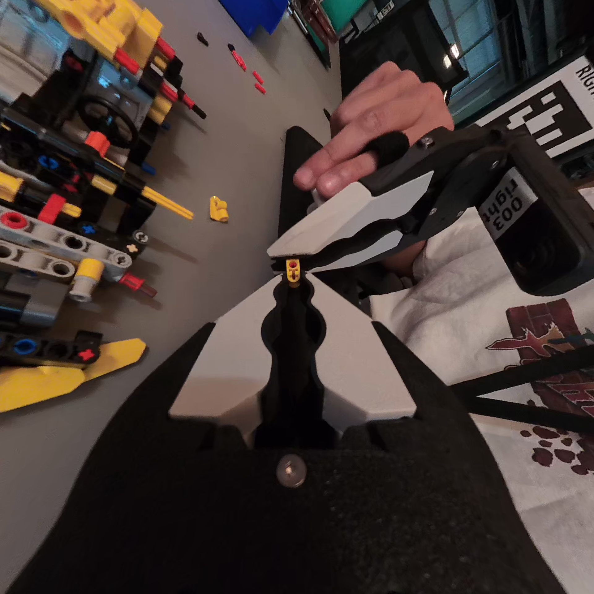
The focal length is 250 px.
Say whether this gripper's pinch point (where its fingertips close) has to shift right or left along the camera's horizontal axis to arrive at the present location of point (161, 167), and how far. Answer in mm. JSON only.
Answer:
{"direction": "left", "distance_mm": 93}

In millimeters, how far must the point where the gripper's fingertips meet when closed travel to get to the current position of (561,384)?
255

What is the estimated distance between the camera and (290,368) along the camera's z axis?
6.81 inches

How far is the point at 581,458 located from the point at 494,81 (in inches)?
293.81

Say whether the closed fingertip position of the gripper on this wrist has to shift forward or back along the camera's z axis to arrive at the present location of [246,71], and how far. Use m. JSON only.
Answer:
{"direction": "forward", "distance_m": 0.160}

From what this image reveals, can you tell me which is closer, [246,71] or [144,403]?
[144,403]

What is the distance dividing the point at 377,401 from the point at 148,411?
0.060 m

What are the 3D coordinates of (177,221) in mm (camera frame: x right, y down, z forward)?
(-79, -50, 165)

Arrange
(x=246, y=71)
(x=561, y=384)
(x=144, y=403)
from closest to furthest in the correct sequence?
1. (x=144, y=403)
2. (x=561, y=384)
3. (x=246, y=71)

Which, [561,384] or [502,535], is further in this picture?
[561,384]

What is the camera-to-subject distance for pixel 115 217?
12.8cm

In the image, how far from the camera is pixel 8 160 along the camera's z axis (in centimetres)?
8.8

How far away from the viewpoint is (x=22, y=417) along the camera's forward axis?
90 millimetres

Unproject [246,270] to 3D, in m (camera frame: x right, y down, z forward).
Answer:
(-0.040, -0.021, 0.197)

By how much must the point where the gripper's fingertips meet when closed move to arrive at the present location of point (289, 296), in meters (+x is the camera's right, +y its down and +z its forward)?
(-0.006, 0.014, 0.048)

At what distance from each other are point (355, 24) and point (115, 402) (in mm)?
6567

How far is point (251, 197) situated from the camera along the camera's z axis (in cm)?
23.4

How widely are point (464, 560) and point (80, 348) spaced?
11.8 centimetres

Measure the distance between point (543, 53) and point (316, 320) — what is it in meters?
7.182

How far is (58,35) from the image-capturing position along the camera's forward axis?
0.107 meters

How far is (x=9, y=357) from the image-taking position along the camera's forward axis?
0.078 meters

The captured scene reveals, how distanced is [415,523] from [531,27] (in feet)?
23.389

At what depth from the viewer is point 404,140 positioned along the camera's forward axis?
0.144 metres

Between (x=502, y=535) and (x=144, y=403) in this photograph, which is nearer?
(x=502, y=535)

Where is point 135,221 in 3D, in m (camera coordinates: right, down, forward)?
(-0.081, -0.038, 0.124)

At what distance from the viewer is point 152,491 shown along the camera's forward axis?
0.047 m

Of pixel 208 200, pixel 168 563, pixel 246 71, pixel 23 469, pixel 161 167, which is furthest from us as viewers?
pixel 246 71
